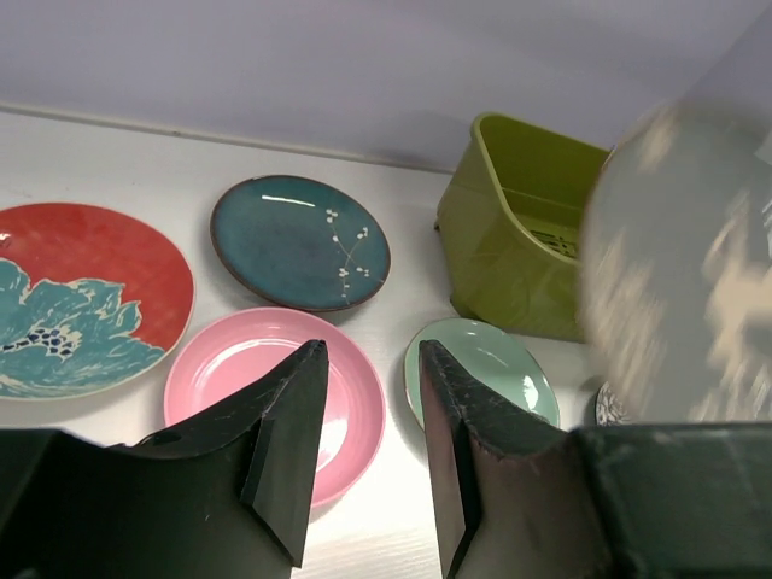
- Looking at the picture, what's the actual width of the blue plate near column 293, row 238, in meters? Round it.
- about 0.21 meters
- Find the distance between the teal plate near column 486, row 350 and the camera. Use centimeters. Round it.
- about 59 centimeters
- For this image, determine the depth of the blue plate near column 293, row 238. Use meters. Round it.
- about 0.57 meters
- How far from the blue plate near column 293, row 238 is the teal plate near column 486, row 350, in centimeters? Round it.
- about 27 centimeters
